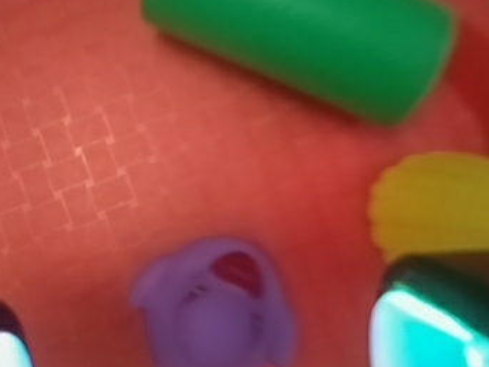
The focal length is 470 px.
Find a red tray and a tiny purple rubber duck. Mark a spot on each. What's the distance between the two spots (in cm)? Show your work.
Red tray: at (60, 145), depth ≈ 11.5 cm
Tiny purple rubber duck: at (221, 323), depth ≈ 9.0 cm
Difference across the image ≈ 5.2 cm
Depth difference = 11.5 − 9.0 = 2.5 cm
Straight-line distance = √(difference across the image² + depth difference²) = √(5.2² + 2.5²) = 5.8 cm
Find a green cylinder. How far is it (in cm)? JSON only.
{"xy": [262, 0], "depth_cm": 9.3}
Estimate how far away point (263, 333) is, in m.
0.093
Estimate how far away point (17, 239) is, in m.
0.113
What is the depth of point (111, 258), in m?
0.112
